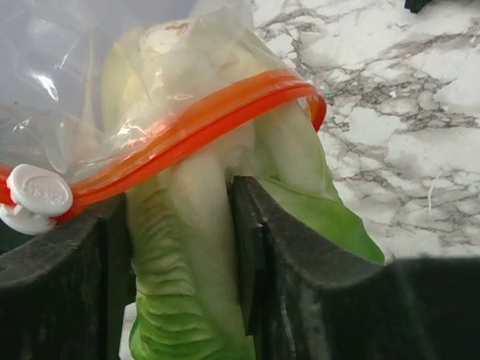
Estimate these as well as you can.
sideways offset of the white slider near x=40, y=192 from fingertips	left: 3.7 centimeters
